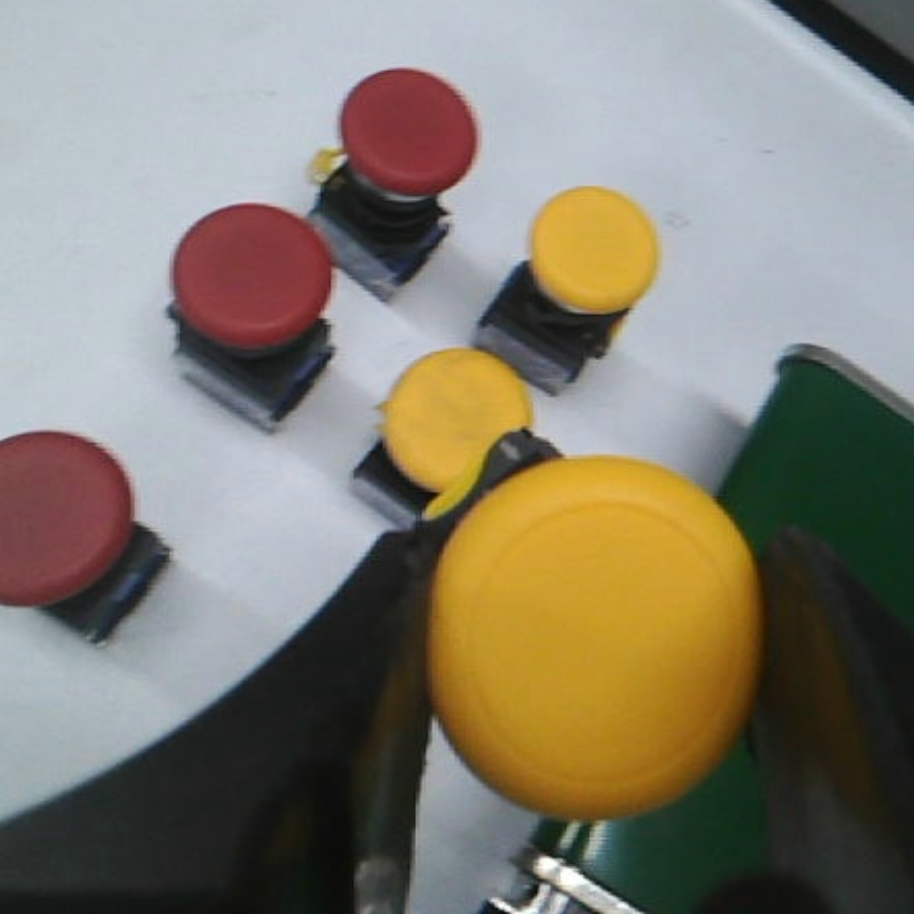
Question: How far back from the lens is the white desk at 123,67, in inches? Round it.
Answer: Looks like 13 inches.

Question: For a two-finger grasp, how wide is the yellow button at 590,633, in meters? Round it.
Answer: Close to 0.04 meters.

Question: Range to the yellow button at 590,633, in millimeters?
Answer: Looks like 109 millimeters.

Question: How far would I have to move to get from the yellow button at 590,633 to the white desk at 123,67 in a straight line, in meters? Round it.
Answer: Close to 0.31 meters.

